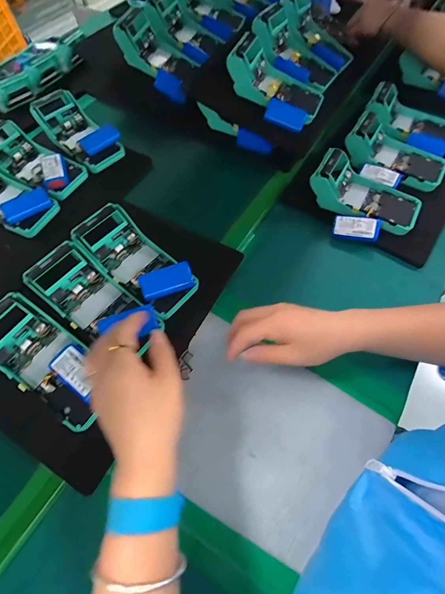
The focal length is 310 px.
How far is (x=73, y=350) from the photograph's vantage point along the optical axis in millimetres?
359

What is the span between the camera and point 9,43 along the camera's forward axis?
6.089 ft

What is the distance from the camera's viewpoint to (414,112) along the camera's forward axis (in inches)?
23.33

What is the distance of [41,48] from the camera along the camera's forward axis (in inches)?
28.19

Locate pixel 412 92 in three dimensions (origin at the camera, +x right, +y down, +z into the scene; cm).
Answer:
(44.0, -47.3, 69.3)

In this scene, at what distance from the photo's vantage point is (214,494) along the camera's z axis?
1.095 ft

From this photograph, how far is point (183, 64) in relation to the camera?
63.1 centimetres

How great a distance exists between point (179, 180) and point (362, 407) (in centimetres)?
47.8

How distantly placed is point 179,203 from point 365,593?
0.567 m

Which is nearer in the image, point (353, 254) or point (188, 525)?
point (188, 525)

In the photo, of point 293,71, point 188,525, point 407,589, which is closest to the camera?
point 407,589

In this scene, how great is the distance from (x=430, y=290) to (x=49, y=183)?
616 millimetres

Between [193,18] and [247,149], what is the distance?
36.2cm

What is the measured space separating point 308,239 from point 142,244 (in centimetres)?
26.5

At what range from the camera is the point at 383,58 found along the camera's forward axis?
69.3 cm

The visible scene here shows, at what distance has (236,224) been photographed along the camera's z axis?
0.508 m

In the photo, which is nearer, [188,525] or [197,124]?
[188,525]

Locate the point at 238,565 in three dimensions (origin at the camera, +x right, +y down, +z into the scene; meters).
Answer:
(0.016, 0.265, 0.310)

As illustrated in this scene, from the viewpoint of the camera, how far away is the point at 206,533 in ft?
1.062

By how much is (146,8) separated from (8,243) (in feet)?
1.750

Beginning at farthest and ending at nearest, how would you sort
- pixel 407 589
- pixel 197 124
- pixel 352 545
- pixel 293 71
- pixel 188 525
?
pixel 197 124 > pixel 293 71 > pixel 188 525 > pixel 352 545 > pixel 407 589

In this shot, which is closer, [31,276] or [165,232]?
[31,276]

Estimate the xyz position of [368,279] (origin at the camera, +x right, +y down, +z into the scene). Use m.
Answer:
(0.236, -0.028, 0.491)
